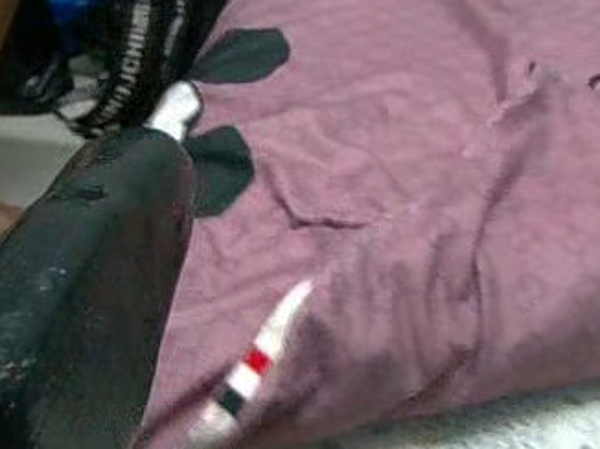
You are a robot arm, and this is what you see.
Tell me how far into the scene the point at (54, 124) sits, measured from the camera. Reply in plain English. The distance from the camera to the point at (54, 124) is 49.2 inches.
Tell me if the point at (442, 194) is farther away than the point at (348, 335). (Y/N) Y
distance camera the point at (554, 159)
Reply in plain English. The z-distance from the camera to the point at (554, 159) is 14.0 inches.
